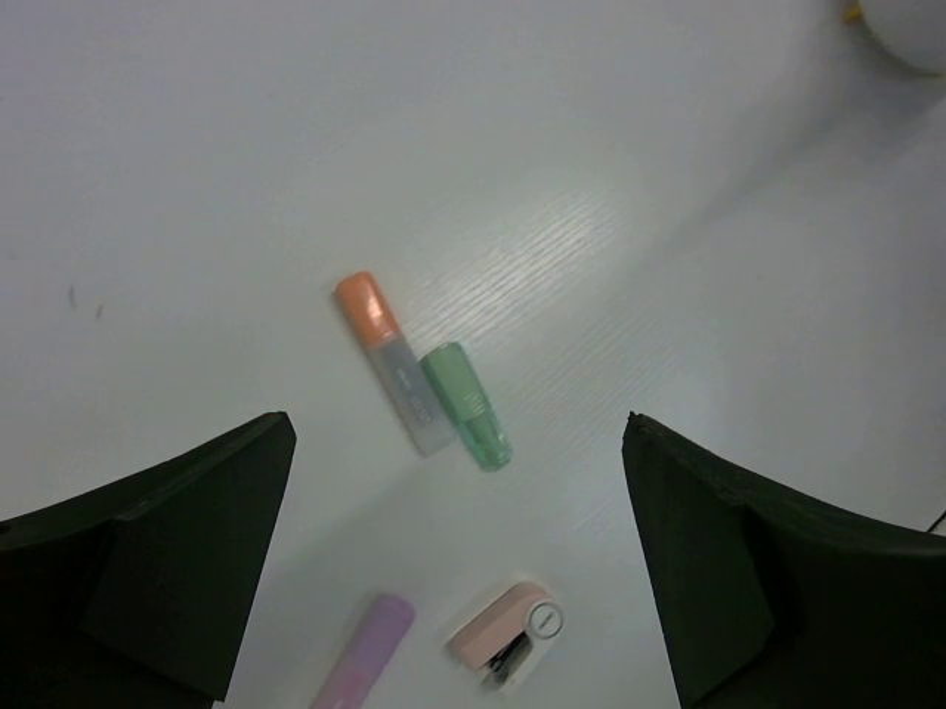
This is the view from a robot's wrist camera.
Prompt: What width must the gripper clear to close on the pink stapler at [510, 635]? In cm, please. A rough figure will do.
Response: Approx. 4 centimetres

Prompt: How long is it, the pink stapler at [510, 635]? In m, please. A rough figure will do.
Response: Approx. 0.06 metres

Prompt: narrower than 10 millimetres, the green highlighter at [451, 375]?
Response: Nope

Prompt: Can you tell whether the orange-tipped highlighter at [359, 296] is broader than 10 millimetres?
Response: Yep

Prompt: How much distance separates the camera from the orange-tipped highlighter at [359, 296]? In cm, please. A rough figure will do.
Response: Approx. 34 centimetres

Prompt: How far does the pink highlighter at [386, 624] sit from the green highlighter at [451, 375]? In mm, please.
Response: Approx. 155 millimetres

